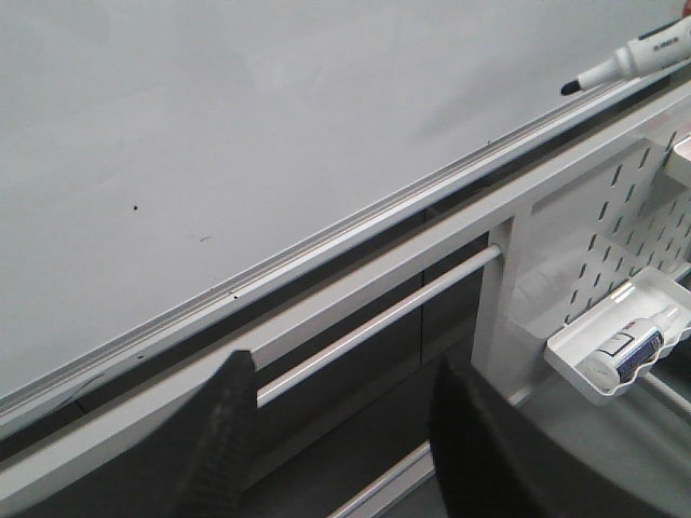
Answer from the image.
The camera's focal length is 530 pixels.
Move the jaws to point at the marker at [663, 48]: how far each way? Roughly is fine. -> Right 11 centimeters, then up 7 centimeters.
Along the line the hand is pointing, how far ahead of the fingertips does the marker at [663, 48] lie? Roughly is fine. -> About 10 centimeters.
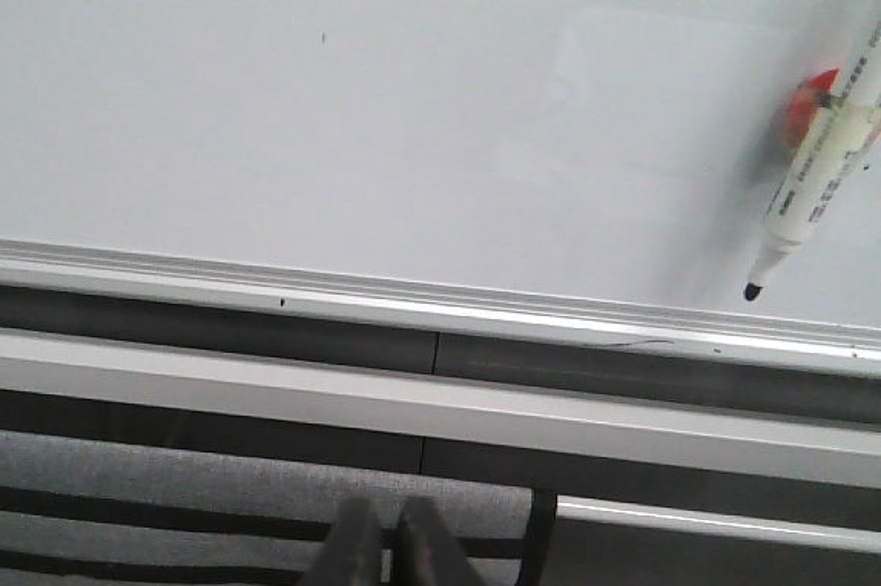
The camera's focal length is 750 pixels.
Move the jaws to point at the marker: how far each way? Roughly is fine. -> Right 13 centimeters, then up 5 centimeters.
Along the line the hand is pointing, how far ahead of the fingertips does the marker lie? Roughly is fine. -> About 13 centimeters.
